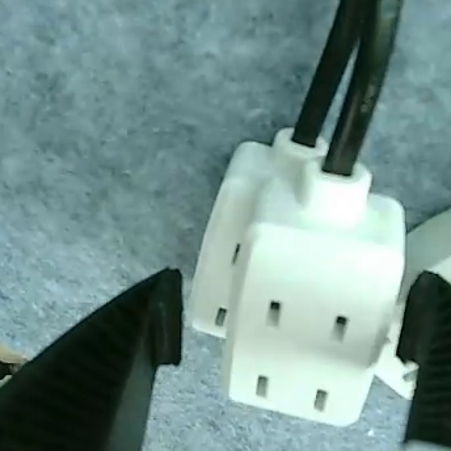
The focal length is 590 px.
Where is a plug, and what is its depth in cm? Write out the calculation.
Position in the image: (320, 257)
Opposite edges: (235, 269), (394, 306)
Size in pixels = √((394 − 235)² + (306 − 269)²) = 163 px
Real size ≈ 3.2 cm
Depth = focal length × real size ÷ size in pixels = 590 × 3.2 ÷ 163 = 11.6 cm
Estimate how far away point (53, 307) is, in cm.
19.7
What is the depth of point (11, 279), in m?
0.195
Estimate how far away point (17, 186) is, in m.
0.169
